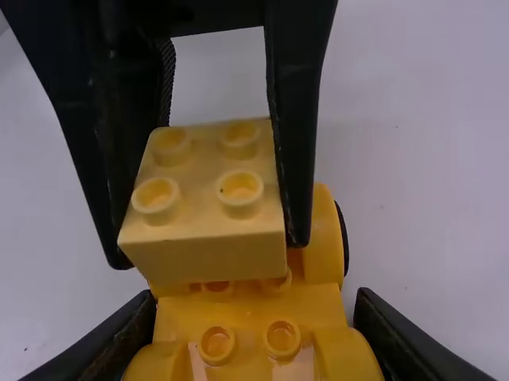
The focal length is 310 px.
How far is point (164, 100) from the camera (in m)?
0.101
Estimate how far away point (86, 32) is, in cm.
5.6
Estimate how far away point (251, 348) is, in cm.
7.7
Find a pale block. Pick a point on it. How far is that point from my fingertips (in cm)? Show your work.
Where the fingertips would meet: pixel (257, 308), depth: about 9.5 cm
Pale block: pixel (208, 252), depth: about 6.4 cm
Forward = object depth - fingertip depth = 6.4 - 9.5 = -3.1 cm
Right of the fingertips: about -1.0 cm
Down from the fingertips: about -2.3 cm
Straight-line distance = sqrt(forward^2 + right^2 + down^2) = sqrt((-3.1)^2 + (-1.0)^2 + (-2.3)^2) = 4.0 cm
